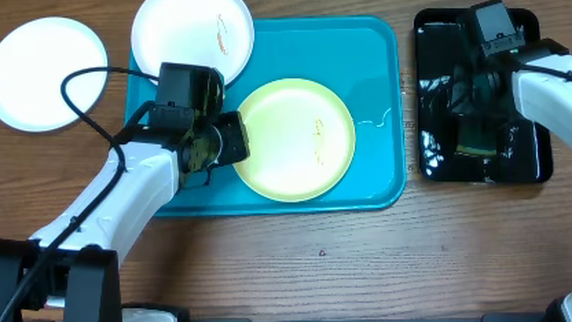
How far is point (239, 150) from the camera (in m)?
0.81
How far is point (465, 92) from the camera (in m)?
0.84
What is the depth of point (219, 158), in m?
0.81
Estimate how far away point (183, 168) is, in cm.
65.7
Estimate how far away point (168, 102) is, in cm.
70.2
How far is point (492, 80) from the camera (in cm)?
66.9
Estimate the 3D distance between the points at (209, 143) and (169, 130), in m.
0.11
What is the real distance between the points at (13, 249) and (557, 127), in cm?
47.2
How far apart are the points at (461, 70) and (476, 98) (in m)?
0.06
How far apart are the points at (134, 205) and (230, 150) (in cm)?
27.9
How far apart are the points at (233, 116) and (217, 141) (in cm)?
4.3
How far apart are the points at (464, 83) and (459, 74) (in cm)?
1.2
